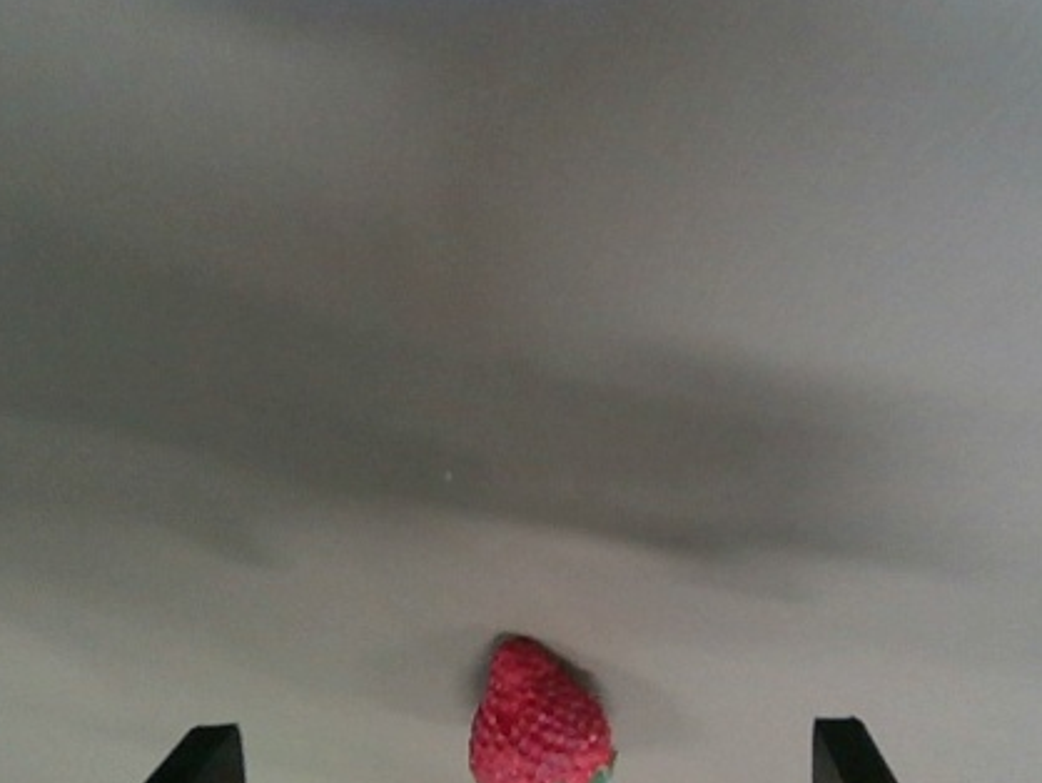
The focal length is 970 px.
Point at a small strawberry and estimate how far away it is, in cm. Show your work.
Location: (542, 756)
Edge pixels: (474, 715), (614, 754)
Apparent size = √((614 − 474)² + (754 − 715)²) = 145 px
Actual size ≈ 3.1 cm
Depth = focal length × actual size ÷ apparent size = 970 × 3.1 ÷ 145 = 20.7 cm
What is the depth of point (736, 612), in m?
0.199
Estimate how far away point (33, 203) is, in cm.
16.2
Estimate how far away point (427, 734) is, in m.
0.231
